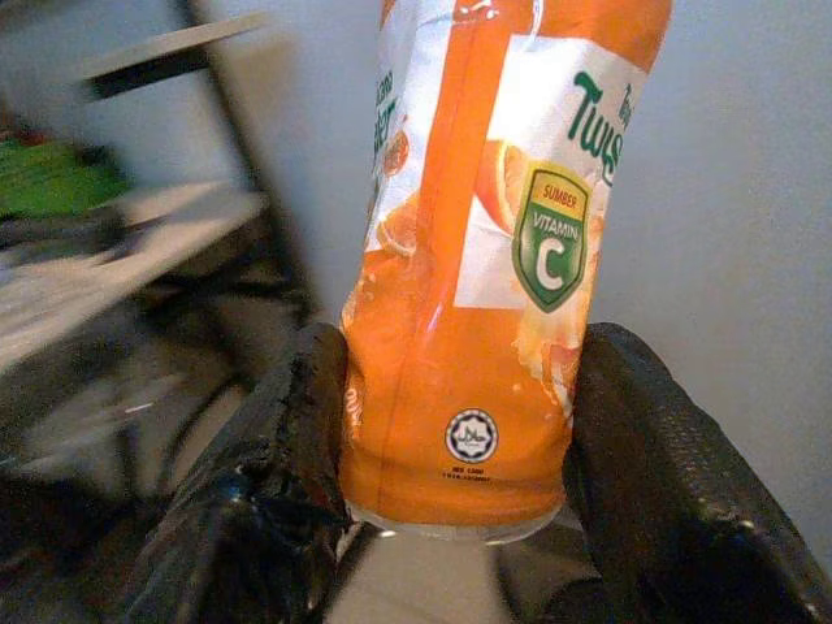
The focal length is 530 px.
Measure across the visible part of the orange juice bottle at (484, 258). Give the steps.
Actual size ≈ 3.6 cm
Edge pixels: (366, 243), (594, 273)
Apparent size = √((594 - 366)² + (273 - 243)²) = 230 px
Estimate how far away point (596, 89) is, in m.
0.077
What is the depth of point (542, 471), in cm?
8.1
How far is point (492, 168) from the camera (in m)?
0.075
